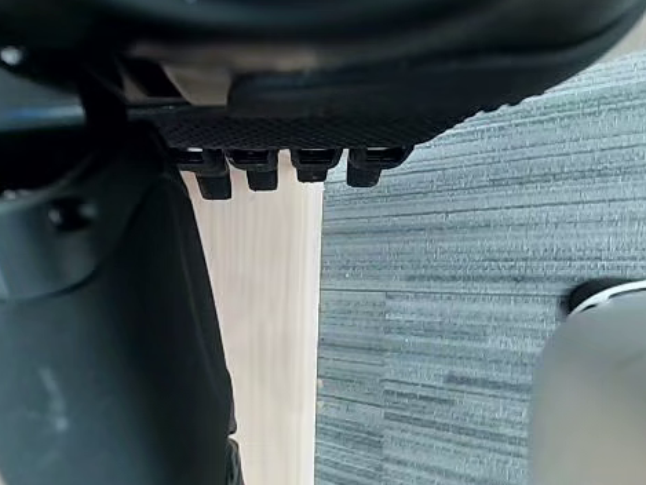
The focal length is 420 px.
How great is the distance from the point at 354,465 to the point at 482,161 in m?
0.50

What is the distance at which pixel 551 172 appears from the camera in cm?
55.9

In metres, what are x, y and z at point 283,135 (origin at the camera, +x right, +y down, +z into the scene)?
(-0.008, -0.021, 0.084)

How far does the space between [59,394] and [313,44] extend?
0.178 feet

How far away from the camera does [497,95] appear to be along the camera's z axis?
3.05 inches

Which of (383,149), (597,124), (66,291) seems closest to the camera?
(66,291)

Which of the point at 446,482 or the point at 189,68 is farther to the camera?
the point at 446,482

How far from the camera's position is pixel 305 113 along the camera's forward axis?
7.5cm

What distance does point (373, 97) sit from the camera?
7.1cm

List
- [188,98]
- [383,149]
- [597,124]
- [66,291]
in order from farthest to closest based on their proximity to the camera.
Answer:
[597,124] > [383,149] > [188,98] > [66,291]

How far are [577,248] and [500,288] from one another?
0.329 feet

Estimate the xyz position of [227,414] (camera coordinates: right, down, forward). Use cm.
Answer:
(-1.8, 3.2, 7.5)

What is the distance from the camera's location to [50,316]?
0.147 feet

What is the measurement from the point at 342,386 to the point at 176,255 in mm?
660

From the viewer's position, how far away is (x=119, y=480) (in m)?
0.06

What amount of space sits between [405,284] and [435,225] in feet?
0.32

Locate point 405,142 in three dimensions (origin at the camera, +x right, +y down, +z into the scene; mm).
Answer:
(17, -21, 90)

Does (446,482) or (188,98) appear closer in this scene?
(188,98)

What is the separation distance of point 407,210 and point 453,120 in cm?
57.2

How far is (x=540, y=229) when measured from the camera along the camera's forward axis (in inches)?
22.00

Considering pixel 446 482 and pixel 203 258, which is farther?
pixel 446 482

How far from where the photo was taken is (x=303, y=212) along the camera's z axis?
0.70m

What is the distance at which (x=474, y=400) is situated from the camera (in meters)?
0.57
